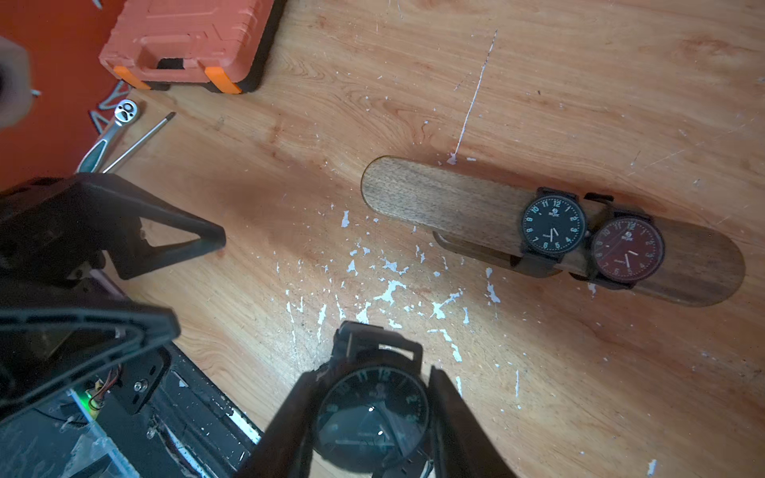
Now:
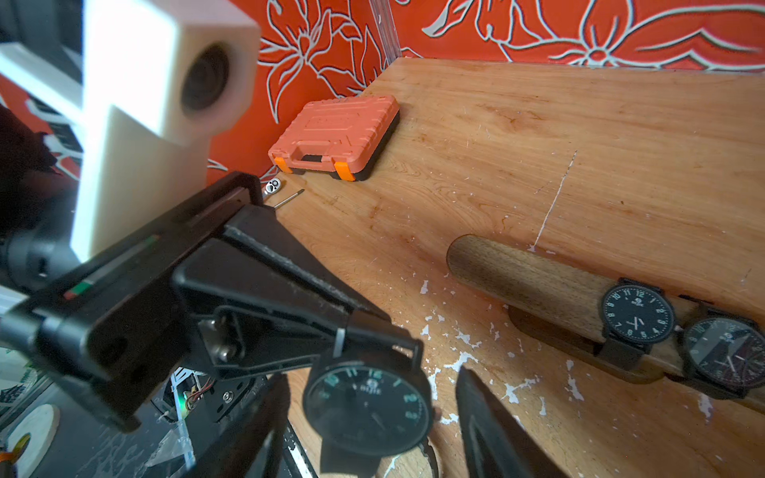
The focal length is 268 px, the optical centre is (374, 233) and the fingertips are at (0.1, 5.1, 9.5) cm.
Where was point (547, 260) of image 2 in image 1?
[468, 177]
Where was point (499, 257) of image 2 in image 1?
[418, 181]
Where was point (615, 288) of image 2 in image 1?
[535, 201]
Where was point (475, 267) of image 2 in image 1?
[393, 197]
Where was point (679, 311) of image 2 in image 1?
[589, 216]
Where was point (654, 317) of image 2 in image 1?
[568, 226]
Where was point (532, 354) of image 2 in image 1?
[456, 269]
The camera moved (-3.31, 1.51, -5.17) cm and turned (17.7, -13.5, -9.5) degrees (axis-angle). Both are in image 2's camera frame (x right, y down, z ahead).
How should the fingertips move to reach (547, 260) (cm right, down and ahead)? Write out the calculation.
Same point in image 1: (468, 177)
Lens distortion: small, but non-square pixels can throw off triangulation
Depth by eye ≈ 23.8 cm
Right of the camera = (x − centre x) × depth ÷ focal length = (547 − 374) × 23.8 ÷ 268 = 15.4 cm
Down from the camera = (y − centre y) × depth ÷ focal length = (260 − 233) × 23.8 ÷ 268 = 2.4 cm
From the fingertips = (right, down, depth) − fingertips = (15.4, 2.4, 23.8) − (0.1, 5.1, 9.5) = (15.3, -2.7, 14.3) cm
Between the fingers? no
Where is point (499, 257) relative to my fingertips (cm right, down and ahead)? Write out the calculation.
Same point in image 1: (418, 181)
Lens distortion: small, but non-square pixels can throw off triangulation
Depth by eye ≈ 25.9 cm
Right of the camera = (x − centre x) × depth ÷ focal length = (499 − 374) × 25.9 ÷ 268 = 12.1 cm
Down from the camera = (y − centre y) × depth ÷ focal length = (257 − 233) × 25.9 ÷ 268 = 2.3 cm
From the fingertips = (right, down, depth) − fingertips = (12.1, 2.3, 25.9) − (0.1, 5.1, 9.5) = (12.0, -2.8, 16.4) cm
Between the fingers? no
